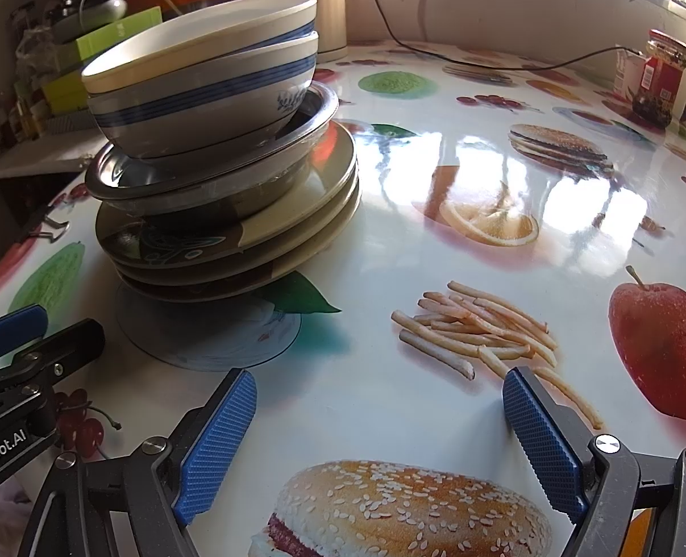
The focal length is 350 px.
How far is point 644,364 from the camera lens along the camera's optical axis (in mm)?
106

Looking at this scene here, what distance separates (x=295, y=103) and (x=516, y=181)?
5.77 inches

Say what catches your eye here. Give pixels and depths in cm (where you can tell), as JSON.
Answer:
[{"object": "red-labelled jar", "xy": [659, 78]}, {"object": "plates", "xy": [287, 226], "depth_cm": 13.3}]

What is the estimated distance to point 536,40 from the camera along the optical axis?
1.489ft

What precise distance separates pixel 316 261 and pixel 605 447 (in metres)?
0.137

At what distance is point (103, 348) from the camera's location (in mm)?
138

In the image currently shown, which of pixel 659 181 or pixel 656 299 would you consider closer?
pixel 656 299

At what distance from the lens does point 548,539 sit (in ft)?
0.239

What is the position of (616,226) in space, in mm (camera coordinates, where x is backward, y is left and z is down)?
(-164, -167, -32)

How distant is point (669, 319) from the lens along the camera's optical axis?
0.117 metres

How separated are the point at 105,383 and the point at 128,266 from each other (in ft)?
0.177

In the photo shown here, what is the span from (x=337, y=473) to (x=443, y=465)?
0.112 ft

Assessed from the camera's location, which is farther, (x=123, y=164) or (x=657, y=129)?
(x=657, y=129)

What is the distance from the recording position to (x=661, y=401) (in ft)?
0.305

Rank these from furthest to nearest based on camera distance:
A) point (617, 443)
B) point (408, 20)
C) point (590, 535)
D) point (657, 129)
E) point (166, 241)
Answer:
point (408, 20) > point (657, 129) > point (166, 241) > point (617, 443) > point (590, 535)

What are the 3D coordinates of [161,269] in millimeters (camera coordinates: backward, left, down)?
(-130, 75, -3)

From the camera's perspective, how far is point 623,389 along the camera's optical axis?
10.2 cm

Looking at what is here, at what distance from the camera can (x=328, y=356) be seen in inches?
5.10
